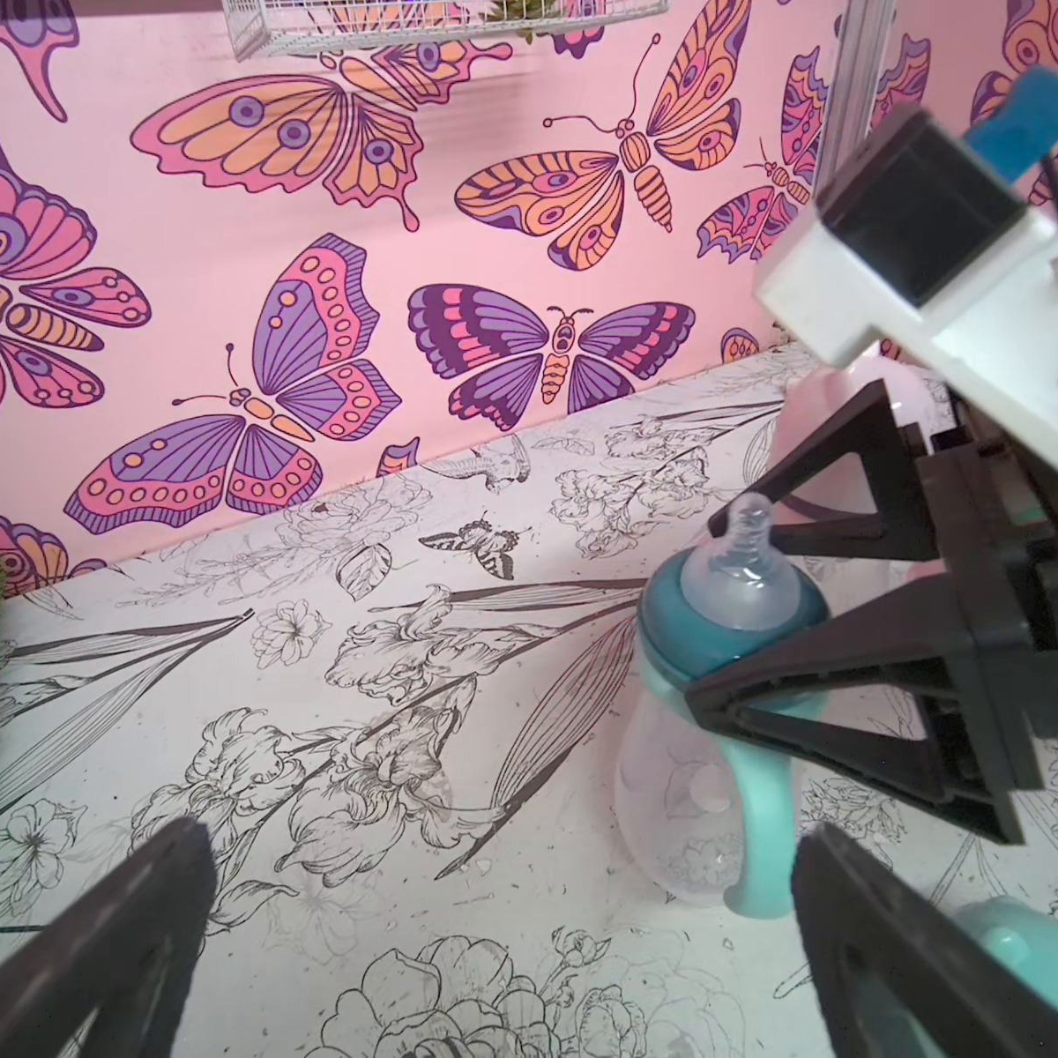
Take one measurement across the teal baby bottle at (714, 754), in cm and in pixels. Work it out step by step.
Physical size ≈ 16.7 cm
Edges: (696, 902), (746, 493)
Size in pixels = √((746 - 696)² + (902 - 493)²) = 412 px
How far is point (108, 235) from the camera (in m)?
0.450
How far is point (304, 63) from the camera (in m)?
0.466
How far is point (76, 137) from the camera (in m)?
0.419
